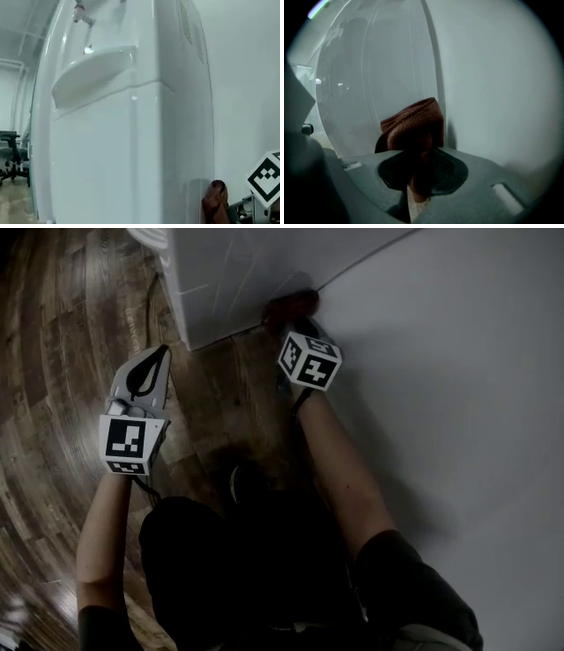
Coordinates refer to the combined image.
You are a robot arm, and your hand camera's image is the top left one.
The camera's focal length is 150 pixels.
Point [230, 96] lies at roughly 0.38 m from the camera.
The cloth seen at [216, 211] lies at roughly 0.22 m from the camera.
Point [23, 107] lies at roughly 3.23 m from the camera.
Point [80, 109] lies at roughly 0.24 m from the camera.
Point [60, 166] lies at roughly 0.26 m from the camera.
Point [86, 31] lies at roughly 0.37 m from the camera.
